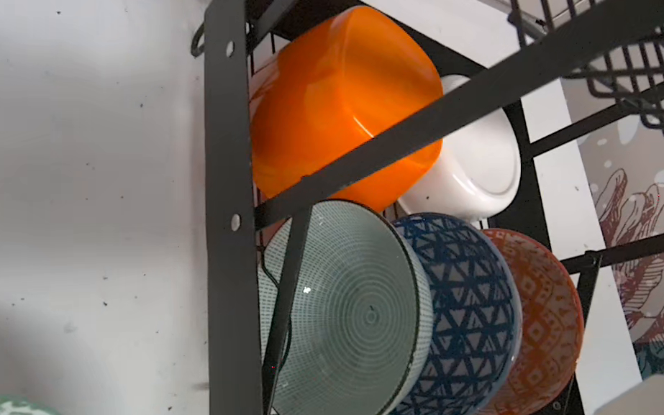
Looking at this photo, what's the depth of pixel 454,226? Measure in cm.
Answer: 27 cm
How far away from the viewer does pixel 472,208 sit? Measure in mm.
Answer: 360 mm
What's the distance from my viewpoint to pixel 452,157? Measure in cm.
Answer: 35 cm
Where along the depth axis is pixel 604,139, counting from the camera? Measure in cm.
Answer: 73 cm
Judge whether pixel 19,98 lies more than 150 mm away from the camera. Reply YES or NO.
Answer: YES
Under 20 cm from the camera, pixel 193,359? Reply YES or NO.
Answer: NO
